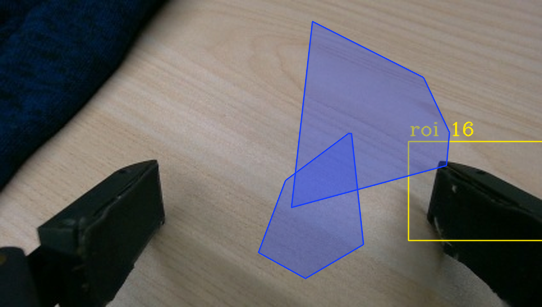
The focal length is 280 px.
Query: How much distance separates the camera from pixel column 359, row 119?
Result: I'd estimate 11.9cm.
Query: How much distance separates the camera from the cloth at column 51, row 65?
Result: Maybe 12.2cm.
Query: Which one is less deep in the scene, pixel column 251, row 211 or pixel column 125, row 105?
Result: Pixel column 251, row 211.
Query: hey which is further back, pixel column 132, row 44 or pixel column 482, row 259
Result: Pixel column 132, row 44, by depth.
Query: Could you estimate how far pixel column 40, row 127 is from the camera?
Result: About 11.4cm from the camera.
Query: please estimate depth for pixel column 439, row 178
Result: 8.0cm, roughly.
